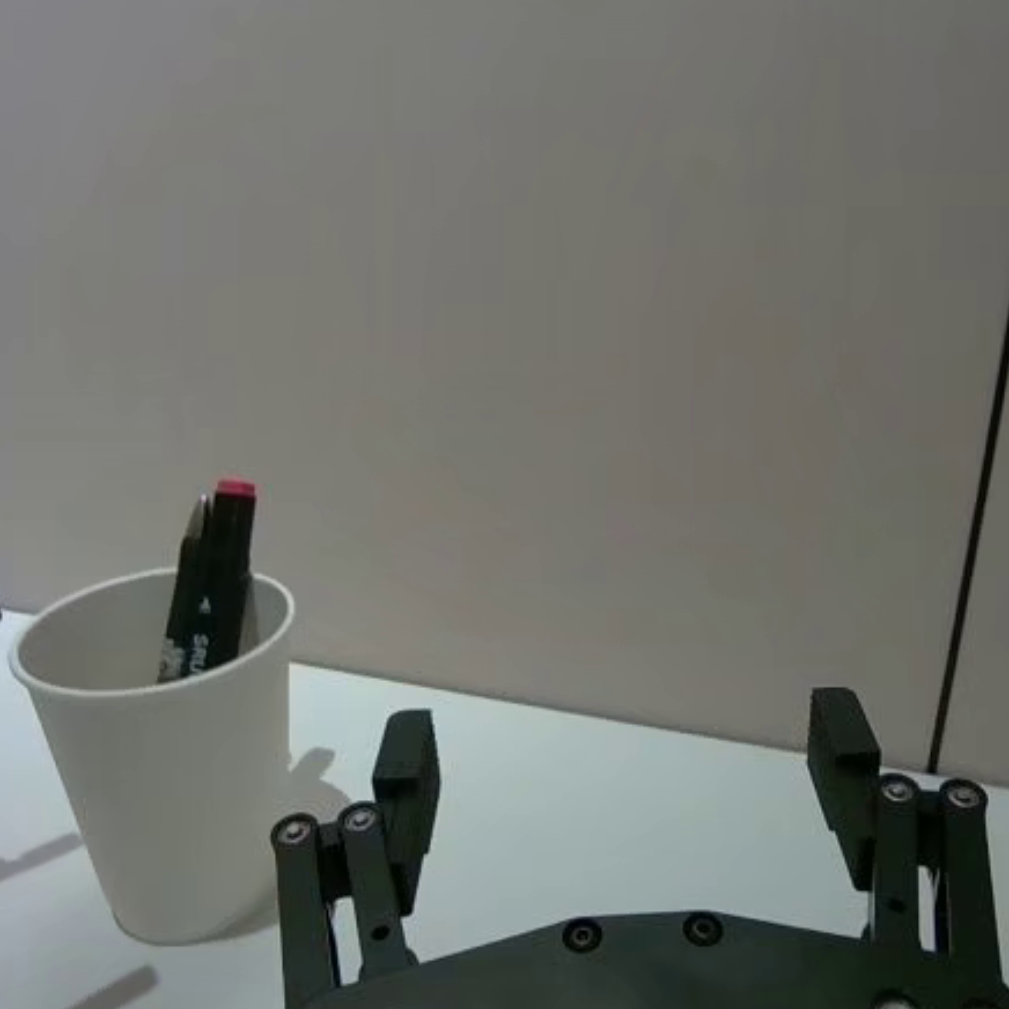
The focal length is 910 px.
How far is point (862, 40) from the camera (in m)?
0.323
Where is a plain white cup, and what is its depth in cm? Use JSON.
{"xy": [172, 767], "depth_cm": 29.1}
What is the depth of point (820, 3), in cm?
32.3
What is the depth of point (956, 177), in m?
0.331
